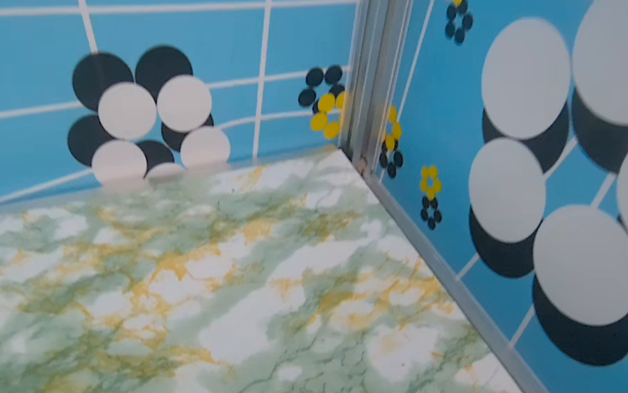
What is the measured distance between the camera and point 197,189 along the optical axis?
45.0cm

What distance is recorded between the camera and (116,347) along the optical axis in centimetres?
30.7

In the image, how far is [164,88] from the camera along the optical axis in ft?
1.479

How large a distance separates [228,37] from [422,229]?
26.5 cm

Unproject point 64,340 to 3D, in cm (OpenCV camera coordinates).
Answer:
(-18.1, 9.8, 30.7)

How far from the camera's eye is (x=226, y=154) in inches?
20.40

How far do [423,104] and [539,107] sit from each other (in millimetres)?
130

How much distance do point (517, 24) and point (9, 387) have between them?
1.408 feet

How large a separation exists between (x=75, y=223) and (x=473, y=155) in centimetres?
35.5

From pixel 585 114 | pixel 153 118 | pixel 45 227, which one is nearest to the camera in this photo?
pixel 585 114

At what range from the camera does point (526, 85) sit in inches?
14.66

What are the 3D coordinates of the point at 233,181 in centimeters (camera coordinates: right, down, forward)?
(-8.1, -1.3, 46.5)

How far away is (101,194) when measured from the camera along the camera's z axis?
43.8 centimetres

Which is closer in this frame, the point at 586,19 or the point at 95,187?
the point at 586,19

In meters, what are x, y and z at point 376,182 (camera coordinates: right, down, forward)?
(0.068, -0.012, 0.547)

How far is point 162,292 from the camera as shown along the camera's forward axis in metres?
0.351

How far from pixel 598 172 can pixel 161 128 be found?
0.368m

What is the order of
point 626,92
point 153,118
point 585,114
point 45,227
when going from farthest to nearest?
point 153,118 → point 45,227 → point 585,114 → point 626,92

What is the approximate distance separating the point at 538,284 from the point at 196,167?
339 millimetres

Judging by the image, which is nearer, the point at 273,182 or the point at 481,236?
the point at 481,236

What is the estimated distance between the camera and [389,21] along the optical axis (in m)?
0.484

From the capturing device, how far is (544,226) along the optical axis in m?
0.370

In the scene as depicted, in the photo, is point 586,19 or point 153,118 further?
point 153,118
